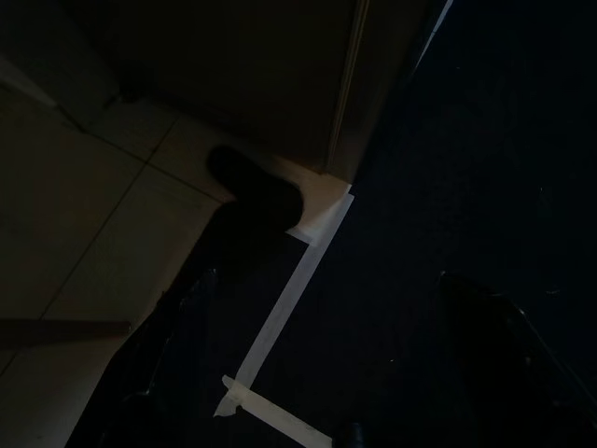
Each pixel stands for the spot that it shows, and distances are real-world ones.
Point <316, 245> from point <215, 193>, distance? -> 184 mm
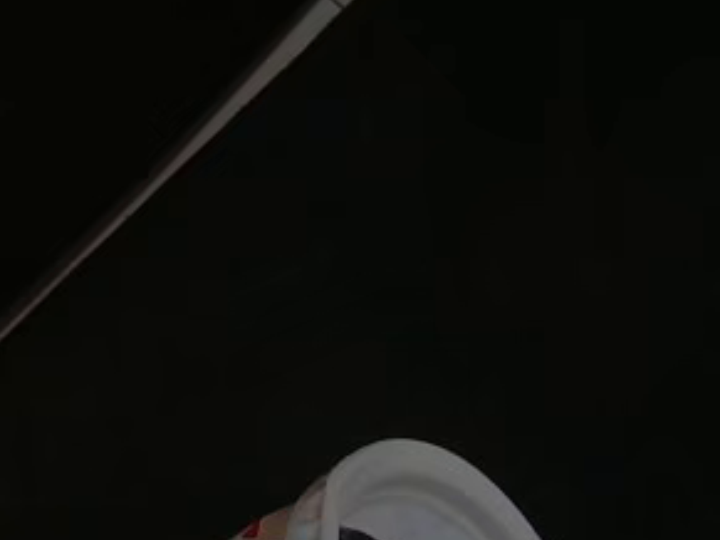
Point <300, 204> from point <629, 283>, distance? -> 188 mm
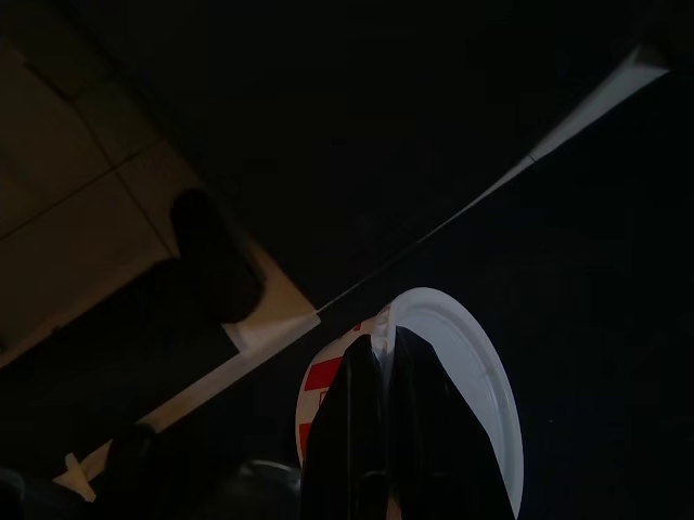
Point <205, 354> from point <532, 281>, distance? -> 415 mm
